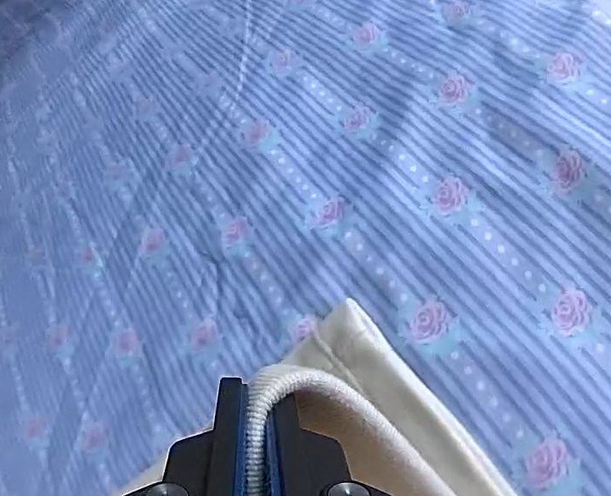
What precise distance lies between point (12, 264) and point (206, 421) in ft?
0.85

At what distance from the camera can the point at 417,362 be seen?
0.768ft

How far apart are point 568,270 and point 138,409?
0.795 ft

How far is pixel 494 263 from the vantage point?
23.8 cm

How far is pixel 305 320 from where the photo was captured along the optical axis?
0.884 feet

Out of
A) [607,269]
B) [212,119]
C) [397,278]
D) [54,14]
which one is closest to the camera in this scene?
[607,269]

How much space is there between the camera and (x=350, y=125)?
12.34 inches

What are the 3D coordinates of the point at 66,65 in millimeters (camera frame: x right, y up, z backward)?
(-268, 208, -535)

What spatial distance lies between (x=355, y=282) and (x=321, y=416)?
137 mm

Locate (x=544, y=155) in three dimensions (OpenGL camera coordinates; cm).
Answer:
(12.2, 4.6, -24.7)

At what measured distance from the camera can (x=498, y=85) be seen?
0.903 feet

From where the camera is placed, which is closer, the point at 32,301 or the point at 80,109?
the point at 32,301

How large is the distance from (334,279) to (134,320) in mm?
139

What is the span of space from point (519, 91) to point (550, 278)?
108 millimetres

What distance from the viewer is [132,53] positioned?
47.3 cm

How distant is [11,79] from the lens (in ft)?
1.99

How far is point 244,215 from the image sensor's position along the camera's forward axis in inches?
12.51

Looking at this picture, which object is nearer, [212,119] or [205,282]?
[205,282]

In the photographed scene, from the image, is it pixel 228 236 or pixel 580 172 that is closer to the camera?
pixel 580 172

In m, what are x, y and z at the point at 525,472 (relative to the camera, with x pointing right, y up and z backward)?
(0.093, -0.092, -0.194)

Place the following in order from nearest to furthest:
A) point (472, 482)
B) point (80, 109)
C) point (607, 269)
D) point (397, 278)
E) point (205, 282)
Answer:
point (472, 482) → point (607, 269) → point (397, 278) → point (205, 282) → point (80, 109)

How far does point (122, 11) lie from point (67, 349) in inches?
15.45

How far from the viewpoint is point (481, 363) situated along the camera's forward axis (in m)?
0.22
